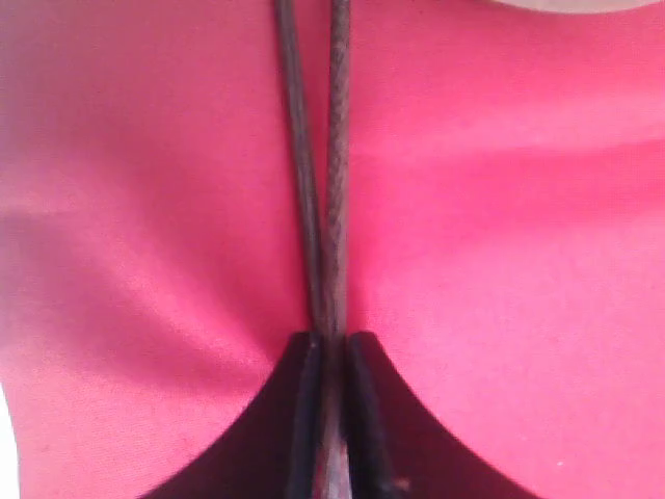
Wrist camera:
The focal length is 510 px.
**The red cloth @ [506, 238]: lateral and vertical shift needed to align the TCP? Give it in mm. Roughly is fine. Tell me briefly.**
Just 47 mm right and 23 mm up.

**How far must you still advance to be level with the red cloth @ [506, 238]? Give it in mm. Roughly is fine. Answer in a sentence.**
It's 23 mm.

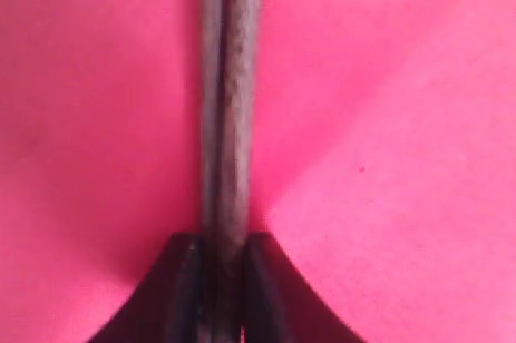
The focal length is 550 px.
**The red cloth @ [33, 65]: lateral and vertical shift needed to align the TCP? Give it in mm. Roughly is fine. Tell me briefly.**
Just 38 mm left and 43 mm up.

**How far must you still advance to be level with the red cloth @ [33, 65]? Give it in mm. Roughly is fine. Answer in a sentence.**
It's 9 mm.

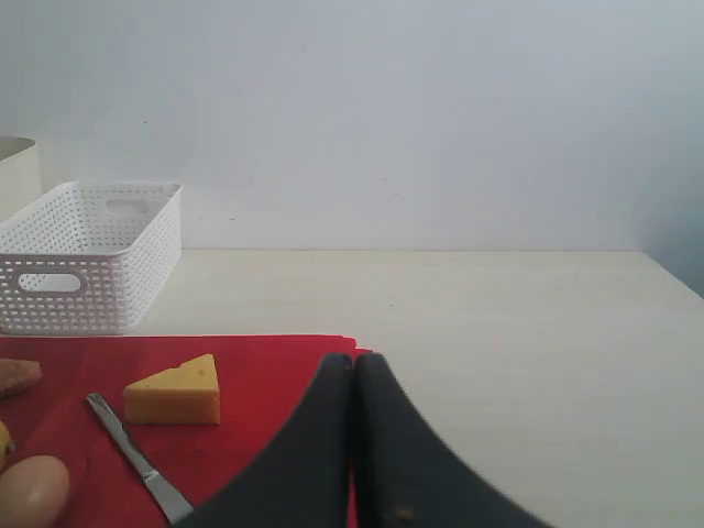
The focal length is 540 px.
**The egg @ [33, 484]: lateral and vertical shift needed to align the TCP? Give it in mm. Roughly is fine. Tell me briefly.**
Just 181 mm left and 171 mm down.

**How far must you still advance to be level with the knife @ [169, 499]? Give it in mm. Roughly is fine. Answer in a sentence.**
It's 168 mm.

